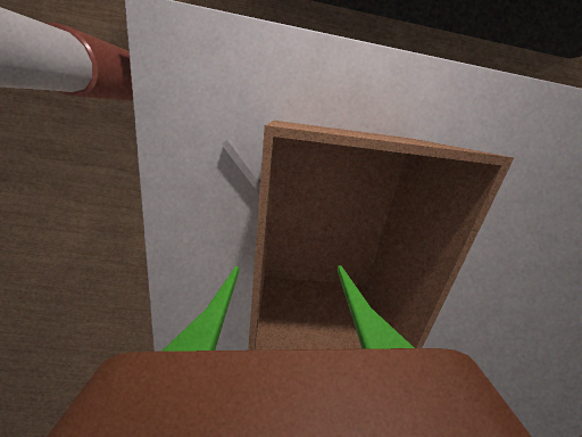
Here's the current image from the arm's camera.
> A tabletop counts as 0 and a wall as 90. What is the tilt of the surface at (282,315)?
90°.
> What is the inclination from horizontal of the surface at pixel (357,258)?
0°.
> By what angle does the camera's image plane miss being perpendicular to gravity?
24°.
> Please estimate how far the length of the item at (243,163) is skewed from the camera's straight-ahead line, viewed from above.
31°.
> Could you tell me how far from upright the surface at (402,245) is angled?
0°.
